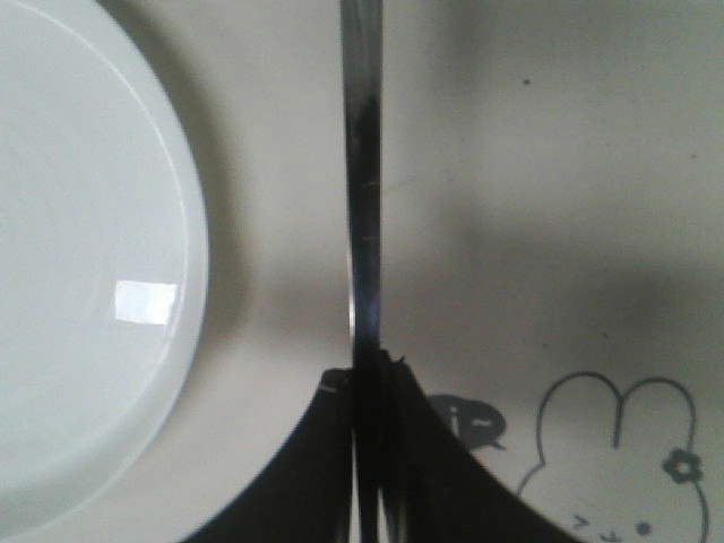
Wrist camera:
How far into the scene is the point at column 94, row 406, counting from the camera in m? Roughly is fine. Format: JSON -> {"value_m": 0.18}
Determine whether the point at column 31, row 316 is positioned farther from the camera than the point at column 442, row 457. Format: JSON -> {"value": true}
In the actual world, the point at column 94, row 406 is how far from the point at column 115, row 308 in m? Roughly is fine. Format: JSON -> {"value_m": 0.03}
is the point at column 618, row 476 closer than 0.29 meters to the camera
Format: JSON -> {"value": true}
Find the depth of the point at column 342, row 304. In m, please. Roughly is fine. Format: JSON -> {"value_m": 0.18}
What's the distance between the point at column 618, row 476 and the point at column 31, row 316 in m? Roughly is fine. Format: JSON -> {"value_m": 0.19}
What's the distance from my viewpoint to the point at column 94, row 301 in m? Roughly is fine. Format: JSON -> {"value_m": 0.18}
